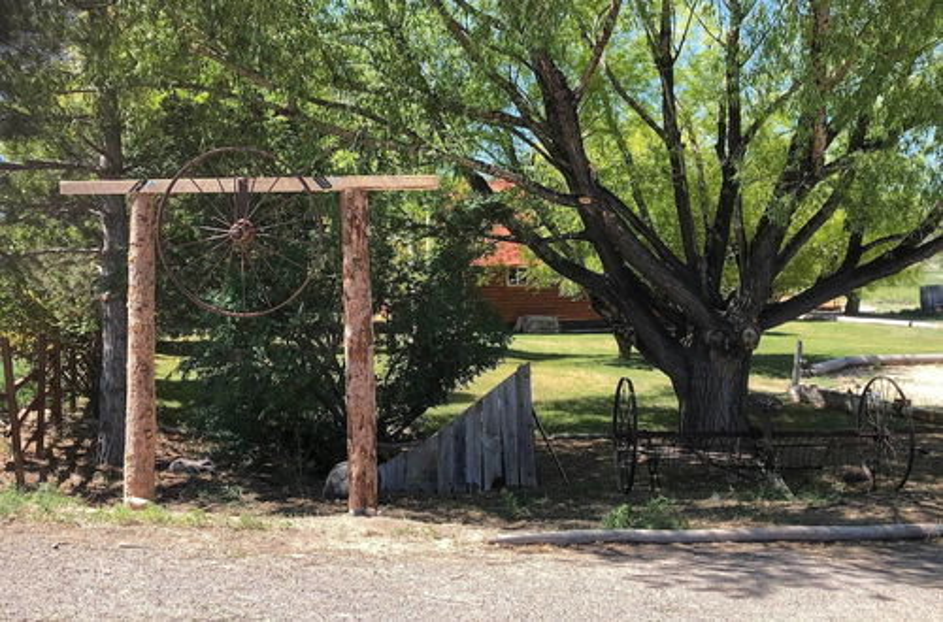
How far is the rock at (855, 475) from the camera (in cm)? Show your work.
Endpoints: (842, 477), (871, 474)
Real size ≈ 32.3 cm
Size in the image = √((871 - 842)² + (477 - 474)²) = 29 px
Focal length ≈ 980 px
Depth = focal length · real size / size in the image = 980 · 32.3 / 29 = 1091.5 cm
